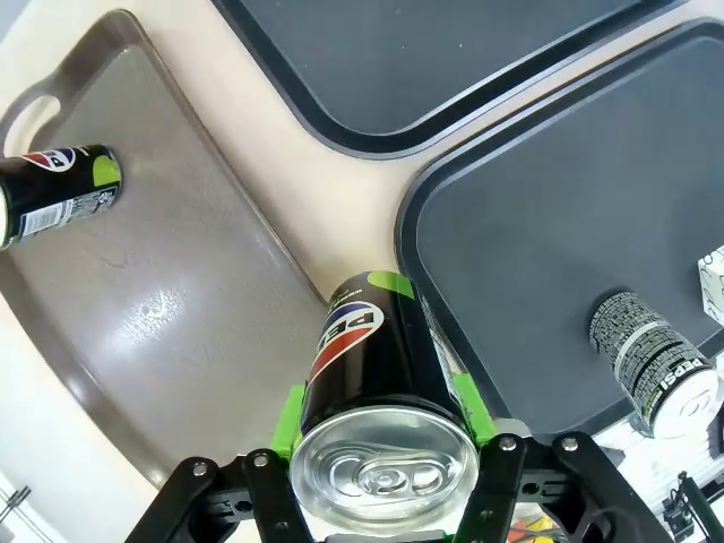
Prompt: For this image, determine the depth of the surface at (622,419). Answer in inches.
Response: The surface at (622,419) sits about 11.5 inches away.

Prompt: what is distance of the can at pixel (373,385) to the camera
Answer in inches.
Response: 4.4 inches, roughly.

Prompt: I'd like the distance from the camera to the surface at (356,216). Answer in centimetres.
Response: The depth is 26.2 centimetres.

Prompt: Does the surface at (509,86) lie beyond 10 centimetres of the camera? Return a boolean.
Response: True

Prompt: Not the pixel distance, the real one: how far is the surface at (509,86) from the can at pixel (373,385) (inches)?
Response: ~8.1 inches

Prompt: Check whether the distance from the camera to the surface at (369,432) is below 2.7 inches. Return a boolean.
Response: False

